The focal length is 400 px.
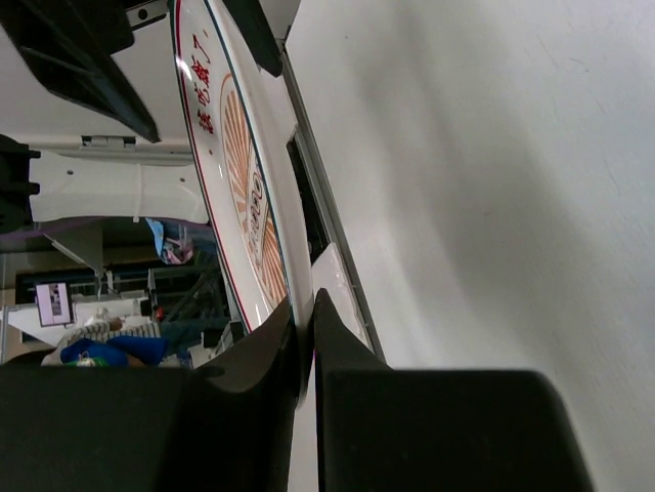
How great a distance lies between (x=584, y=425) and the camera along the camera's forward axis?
258 millimetres

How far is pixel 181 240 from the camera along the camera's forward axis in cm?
250.9

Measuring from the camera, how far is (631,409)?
234 millimetres

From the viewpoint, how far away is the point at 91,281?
10.239 ft

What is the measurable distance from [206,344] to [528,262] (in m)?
1.018

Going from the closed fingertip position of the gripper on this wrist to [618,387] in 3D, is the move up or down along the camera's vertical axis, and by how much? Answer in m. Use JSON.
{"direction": "down", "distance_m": 0.065}

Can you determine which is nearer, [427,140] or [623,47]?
[623,47]

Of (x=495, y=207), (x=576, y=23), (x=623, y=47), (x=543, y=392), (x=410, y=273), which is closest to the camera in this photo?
(x=543, y=392)

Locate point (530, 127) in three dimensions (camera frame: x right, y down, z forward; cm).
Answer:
(14.2, -8.7, 27.9)

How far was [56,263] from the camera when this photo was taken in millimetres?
3132

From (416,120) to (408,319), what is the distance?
0.197 meters

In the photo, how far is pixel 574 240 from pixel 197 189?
42.9 cm

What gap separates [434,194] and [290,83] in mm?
380

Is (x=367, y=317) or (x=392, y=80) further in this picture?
(x=367, y=317)

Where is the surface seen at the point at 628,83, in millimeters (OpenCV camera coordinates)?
(170, -95, 224)

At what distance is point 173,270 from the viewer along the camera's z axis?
334.1 centimetres

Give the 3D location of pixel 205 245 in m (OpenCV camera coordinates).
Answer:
(-0.794, -0.043, 2.595)

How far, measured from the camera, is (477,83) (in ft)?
1.038

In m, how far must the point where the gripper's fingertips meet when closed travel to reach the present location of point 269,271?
0.046

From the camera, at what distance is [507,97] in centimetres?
29.4

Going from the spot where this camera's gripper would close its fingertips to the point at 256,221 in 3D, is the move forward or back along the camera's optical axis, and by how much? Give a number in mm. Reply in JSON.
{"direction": "forward", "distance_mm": 42}

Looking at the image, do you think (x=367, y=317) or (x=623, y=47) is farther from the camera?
(x=367, y=317)

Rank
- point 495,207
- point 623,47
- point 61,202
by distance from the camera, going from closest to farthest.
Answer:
point 623,47
point 495,207
point 61,202

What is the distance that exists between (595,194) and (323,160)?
367 millimetres

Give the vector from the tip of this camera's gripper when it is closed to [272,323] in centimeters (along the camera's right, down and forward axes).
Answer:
(-0.8, 0.2, -4.4)

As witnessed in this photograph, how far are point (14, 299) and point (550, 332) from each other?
11.694 feet

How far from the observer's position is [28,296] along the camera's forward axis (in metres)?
2.897
